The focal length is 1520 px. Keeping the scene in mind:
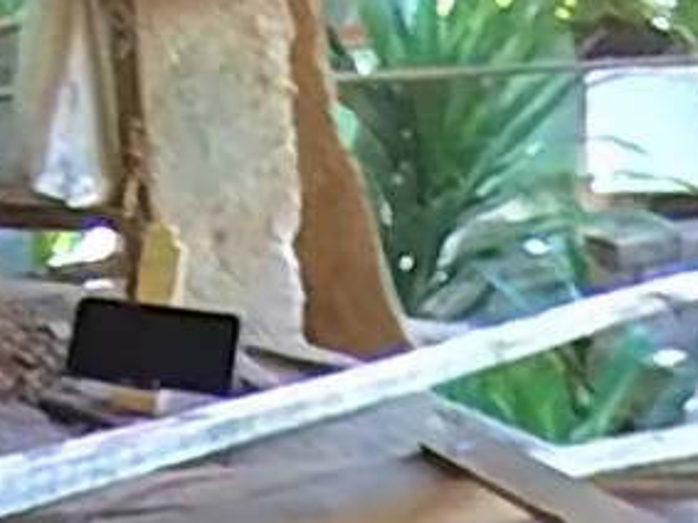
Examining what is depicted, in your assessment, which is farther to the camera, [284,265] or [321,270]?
[321,270]

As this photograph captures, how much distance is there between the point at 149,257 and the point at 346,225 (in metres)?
0.379

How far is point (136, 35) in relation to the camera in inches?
57.71

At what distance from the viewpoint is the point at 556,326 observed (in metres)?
1.501

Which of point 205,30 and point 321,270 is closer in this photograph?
point 205,30

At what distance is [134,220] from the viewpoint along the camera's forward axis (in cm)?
152.4

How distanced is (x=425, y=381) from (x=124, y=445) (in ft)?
1.086

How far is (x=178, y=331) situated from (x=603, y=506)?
1.934 ft

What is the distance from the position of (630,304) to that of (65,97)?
626 millimetres

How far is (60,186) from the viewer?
144.7cm

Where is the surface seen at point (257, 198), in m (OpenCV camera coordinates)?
(-0.093, -0.064, 1.542)

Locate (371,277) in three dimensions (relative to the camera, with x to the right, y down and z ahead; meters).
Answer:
(0.025, 0.018, 1.775)

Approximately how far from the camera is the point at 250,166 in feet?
5.017

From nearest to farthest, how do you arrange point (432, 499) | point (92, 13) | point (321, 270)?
point (432, 499), point (92, 13), point (321, 270)

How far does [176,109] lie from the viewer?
1498 mm

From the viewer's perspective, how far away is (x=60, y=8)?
1.435 metres

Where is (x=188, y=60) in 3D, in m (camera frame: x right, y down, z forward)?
(-0.158, -0.199, 1.487)

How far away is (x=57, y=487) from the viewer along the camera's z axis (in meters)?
1.044

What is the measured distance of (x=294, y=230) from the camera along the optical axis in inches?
62.54

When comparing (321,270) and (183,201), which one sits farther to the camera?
(321,270)

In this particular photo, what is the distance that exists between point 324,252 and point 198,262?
25.9 cm

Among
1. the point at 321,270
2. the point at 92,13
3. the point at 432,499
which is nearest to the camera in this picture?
the point at 432,499

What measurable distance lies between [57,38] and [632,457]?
0.692 m
